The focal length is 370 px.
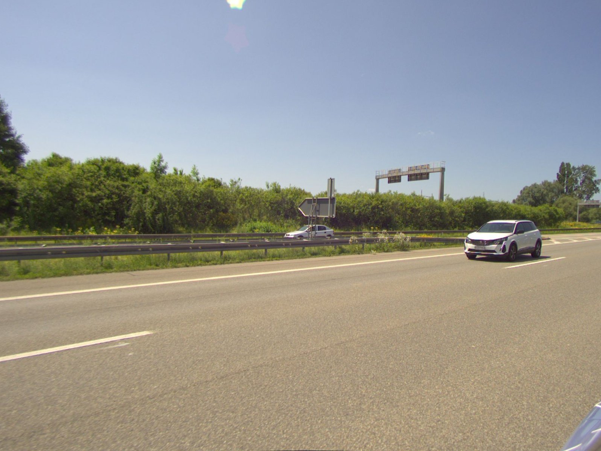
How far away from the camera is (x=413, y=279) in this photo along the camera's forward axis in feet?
31.9

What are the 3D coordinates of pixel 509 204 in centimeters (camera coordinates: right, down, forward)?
(3115, -299, 5482)

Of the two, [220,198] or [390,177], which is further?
[390,177]

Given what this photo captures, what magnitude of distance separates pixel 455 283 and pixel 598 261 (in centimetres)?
911

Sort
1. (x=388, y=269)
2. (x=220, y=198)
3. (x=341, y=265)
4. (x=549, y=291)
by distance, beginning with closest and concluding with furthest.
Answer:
1. (x=549, y=291)
2. (x=388, y=269)
3. (x=341, y=265)
4. (x=220, y=198)

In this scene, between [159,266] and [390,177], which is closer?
[159,266]

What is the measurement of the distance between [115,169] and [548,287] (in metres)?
31.6

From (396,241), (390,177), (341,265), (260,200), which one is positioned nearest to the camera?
(341,265)

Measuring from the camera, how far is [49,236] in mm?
23512

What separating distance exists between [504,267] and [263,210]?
26.6 meters

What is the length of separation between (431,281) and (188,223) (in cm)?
2770

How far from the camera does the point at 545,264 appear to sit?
43.6 feet

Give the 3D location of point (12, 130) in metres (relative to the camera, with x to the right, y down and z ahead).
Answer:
(-23.79, -7.59, 31.31)

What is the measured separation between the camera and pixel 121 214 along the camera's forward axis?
30.8 metres

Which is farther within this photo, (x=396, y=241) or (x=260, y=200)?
(x=260, y=200)

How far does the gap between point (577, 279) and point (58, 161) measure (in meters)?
35.8

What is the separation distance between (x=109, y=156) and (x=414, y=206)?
32776 mm

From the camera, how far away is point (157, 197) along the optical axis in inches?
1208

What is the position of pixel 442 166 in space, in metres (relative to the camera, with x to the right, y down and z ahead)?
(22.94, -9.16, 59.63)

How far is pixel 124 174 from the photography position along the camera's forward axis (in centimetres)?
3173

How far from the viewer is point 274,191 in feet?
133

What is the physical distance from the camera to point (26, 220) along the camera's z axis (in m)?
27.9

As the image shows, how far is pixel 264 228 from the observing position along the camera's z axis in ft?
110
